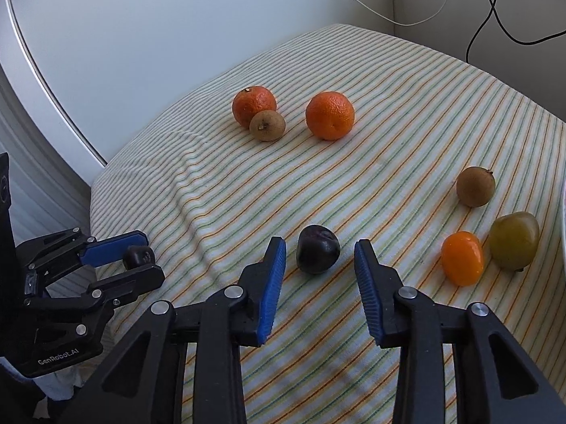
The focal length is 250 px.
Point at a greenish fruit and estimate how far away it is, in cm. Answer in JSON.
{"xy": [515, 233], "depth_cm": 9.5}
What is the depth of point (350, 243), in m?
0.133
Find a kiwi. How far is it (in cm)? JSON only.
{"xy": [475, 184], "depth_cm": 12.3}
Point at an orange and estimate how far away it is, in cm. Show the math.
Pixel: (330, 113)
Endpoints: (305, 116), (354, 116)
Apparent span = 354 - 305 = 49 px
Physical span ≈ 3.6 cm
Distance = focal length × physical span / apparent span = 250 × 3.6 / 49 = 18.4 cm
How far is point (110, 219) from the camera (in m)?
0.175
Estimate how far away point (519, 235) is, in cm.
9.3
